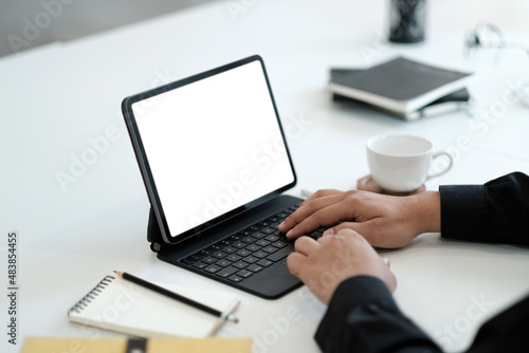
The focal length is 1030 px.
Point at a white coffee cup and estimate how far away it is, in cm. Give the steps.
Position in the image: (402, 161)
Edges: (367, 159), (451, 165)
Size in the image = sqrt((451 - 367)^2 + (165 - 159)^2) = 84 px
Physical size: about 10.1 cm
Distance from the camera = focal length * physical size / size in the image = 1030 * 10.1 / 84 = 123.8 cm
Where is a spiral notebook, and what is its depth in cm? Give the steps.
Position in the image: (150, 310)
Edges: (72, 308), (231, 312)
Size in the image = sqrt((231 - 72)^2 + (312 - 308)^2) = 159 px
Physical size: about 15.8 cm
Distance from the camera = focal length * physical size / size in the image = 1030 * 15.8 / 159 = 102.4 cm
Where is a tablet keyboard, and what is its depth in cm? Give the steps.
Position in the image: (247, 249)
Edges: (186, 264), (323, 227)
Size in the image = sqrt((323 - 186)^2 + (264 - 227)^2) = 142 px
Physical size: about 15.6 cm
Distance from the camera = focal length * physical size / size in the image = 1030 * 15.6 / 142 = 113.2 cm
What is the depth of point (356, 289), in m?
0.99
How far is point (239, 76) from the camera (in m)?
1.22
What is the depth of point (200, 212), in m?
1.16
